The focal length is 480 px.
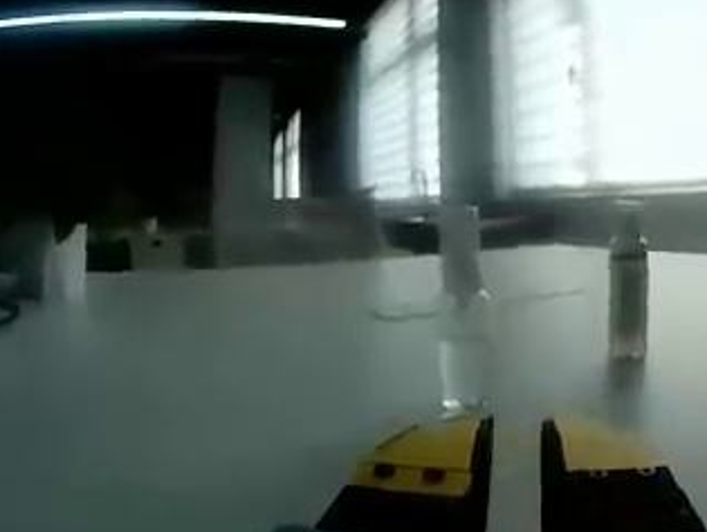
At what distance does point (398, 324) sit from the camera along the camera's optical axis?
0.525 meters

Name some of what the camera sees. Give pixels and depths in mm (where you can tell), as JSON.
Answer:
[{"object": "pump bottle", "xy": [627, 283], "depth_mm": 303}, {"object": "clear glass", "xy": [463, 257]}]

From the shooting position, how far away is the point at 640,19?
1.358m

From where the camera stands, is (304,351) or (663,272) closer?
(304,351)

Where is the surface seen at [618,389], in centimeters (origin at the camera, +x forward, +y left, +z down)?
(26.7, -16.4, 8.4)

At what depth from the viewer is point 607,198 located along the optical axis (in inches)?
64.82

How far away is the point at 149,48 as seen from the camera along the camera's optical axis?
4.111 meters

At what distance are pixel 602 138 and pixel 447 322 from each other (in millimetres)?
1722

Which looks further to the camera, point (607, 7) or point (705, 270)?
point (607, 7)

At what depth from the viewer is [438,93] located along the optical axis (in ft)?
9.739

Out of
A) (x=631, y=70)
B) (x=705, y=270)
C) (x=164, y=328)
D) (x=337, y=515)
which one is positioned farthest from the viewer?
(x=631, y=70)

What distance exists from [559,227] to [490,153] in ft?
2.221

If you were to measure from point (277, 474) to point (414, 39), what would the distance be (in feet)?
12.025

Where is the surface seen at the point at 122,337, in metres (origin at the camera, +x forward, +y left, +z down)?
(0.487, 0.262, 0.082)

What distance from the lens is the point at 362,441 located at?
249 millimetres

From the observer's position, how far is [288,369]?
385 millimetres

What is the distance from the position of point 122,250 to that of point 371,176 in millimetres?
2266

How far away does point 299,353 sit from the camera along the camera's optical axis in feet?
1.393
